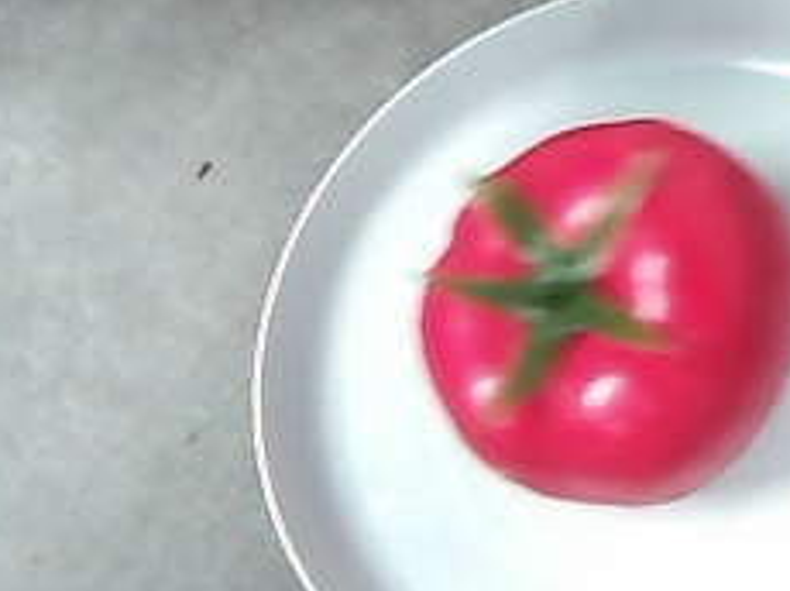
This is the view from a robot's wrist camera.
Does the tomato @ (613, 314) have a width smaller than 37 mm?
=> nope
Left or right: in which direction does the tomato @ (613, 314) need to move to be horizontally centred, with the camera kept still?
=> left
